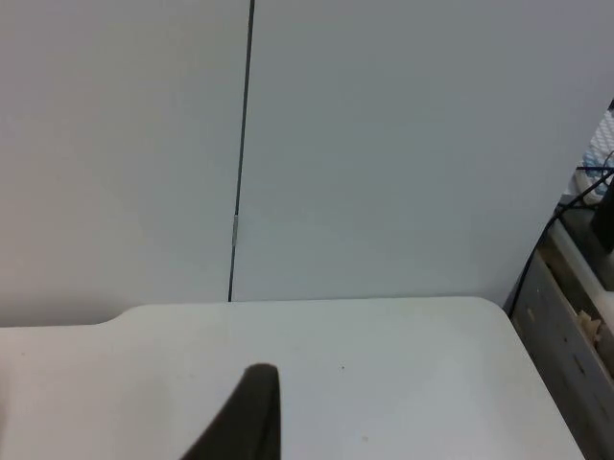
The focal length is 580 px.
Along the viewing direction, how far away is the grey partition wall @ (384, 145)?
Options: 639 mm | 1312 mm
639 mm
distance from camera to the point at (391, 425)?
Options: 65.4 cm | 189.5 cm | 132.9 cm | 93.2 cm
65.4 cm
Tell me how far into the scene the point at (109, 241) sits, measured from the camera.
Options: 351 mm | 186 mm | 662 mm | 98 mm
662 mm
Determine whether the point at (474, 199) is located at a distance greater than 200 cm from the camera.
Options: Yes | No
No
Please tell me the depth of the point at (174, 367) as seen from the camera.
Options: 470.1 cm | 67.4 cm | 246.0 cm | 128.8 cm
67.4 cm
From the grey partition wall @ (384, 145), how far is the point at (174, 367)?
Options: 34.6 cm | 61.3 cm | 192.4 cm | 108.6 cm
34.6 cm
